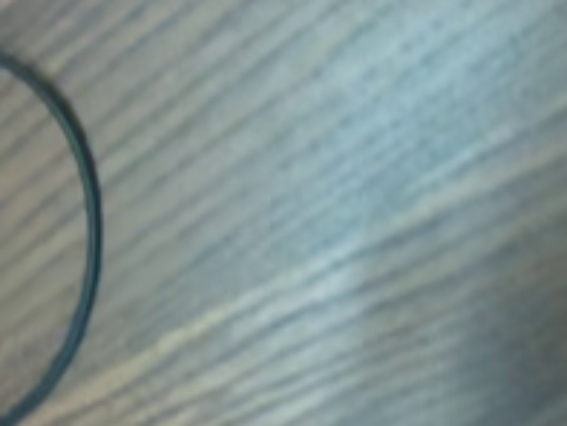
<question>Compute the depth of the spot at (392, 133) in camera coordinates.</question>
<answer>29.2 cm</answer>
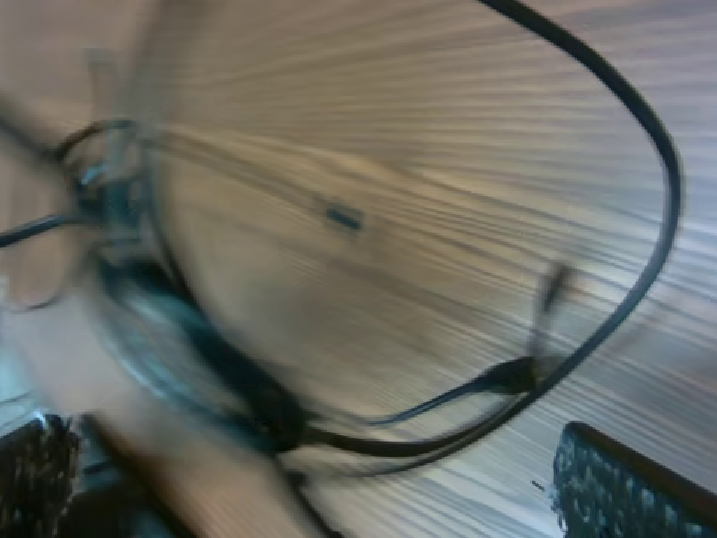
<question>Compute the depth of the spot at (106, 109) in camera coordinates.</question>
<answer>57.1 cm</answer>
